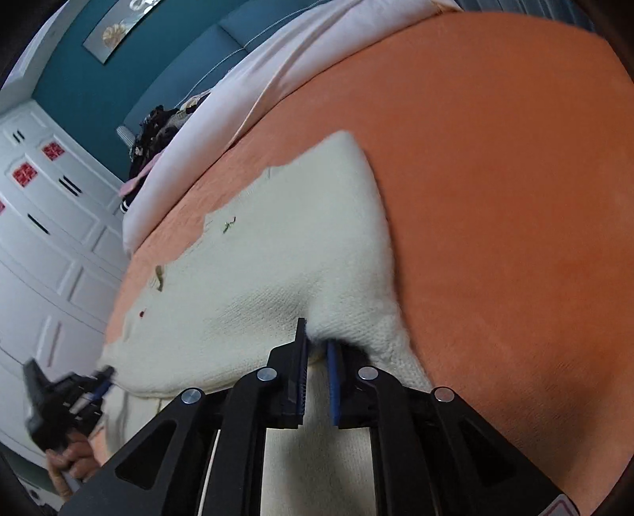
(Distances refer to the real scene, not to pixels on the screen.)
I'd like to know the distance between point (432, 166) and point (482, 178). 1.5 in.
What's the camera's distance to point (280, 286)? 5.7 in.
Which one is more distant from the lens: point (482, 178) or point (197, 279)? Point (197, 279).
Give an estimate of the distance between point (383, 314) and point (197, 279). 8.5 in.
Point (390, 147): more than 4 in from the lens or not? Write 1 for yes and 0 for no. 1
Checking: how far is point (280, 286) from point (350, 171)? 3.8 in.
